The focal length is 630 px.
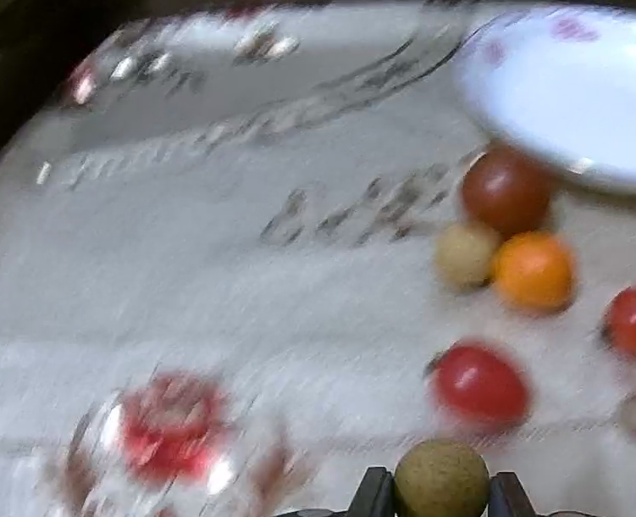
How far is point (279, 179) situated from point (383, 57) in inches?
5.05

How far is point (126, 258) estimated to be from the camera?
11.01 inches

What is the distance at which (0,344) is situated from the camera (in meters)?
0.247

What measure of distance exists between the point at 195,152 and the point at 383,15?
0.172 metres

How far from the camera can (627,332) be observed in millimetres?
210

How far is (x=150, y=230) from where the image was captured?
292mm

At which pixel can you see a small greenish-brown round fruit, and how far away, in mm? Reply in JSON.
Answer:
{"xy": [441, 488], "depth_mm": 132}

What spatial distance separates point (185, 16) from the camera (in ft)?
1.428

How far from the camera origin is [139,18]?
439 millimetres

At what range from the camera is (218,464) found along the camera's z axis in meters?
0.207

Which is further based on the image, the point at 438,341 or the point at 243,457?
the point at 438,341

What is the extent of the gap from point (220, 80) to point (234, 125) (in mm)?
53

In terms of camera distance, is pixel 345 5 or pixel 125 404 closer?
pixel 125 404

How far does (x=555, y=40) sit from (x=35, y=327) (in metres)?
0.331

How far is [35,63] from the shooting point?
0.397 meters

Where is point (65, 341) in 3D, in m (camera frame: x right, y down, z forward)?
(-0.107, 0.032, 0.248)

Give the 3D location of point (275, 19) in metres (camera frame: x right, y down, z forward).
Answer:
(-0.034, -0.166, 0.418)

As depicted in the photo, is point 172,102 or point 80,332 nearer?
point 80,332
